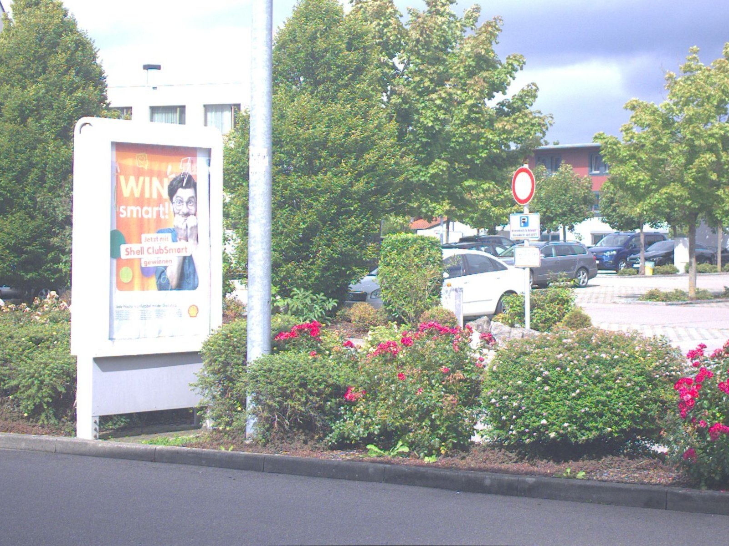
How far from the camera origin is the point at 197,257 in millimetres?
13726

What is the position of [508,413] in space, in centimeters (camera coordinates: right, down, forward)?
(97, 95, 1054)

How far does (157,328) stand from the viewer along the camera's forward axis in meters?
13.4

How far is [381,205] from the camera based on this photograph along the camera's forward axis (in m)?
26.8

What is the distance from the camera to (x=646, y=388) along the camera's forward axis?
10.2m

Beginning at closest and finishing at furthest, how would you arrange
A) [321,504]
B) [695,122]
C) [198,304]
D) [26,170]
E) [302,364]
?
1. [321,504]
2. [302,364]
3. [198,304]
4. [26,170]
5. [695,122]

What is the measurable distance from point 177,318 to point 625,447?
15.1 feet

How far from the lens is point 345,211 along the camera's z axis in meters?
26.4

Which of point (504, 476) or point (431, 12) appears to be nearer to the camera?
point (504, 476)

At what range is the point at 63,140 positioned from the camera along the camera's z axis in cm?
3233

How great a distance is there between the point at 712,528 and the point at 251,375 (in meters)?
4.82

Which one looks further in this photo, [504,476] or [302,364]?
[302,364]

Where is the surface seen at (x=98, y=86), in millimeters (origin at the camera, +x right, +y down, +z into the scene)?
(-5730, -3999, 33681)

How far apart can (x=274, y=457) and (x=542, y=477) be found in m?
2.15

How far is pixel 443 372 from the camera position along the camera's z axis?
11100 millimetres

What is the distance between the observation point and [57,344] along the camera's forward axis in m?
14.4

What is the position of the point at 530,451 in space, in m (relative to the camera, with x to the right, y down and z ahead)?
(1.14, 1.22, 10.74)

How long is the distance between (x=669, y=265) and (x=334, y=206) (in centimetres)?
3658

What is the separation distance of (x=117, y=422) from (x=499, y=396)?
4601 mm

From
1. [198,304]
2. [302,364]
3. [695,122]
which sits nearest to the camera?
[302,364]

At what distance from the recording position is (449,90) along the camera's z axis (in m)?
31.2

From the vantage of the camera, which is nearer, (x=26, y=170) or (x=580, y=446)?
(x=580, y=446)

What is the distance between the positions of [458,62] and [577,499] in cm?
2217
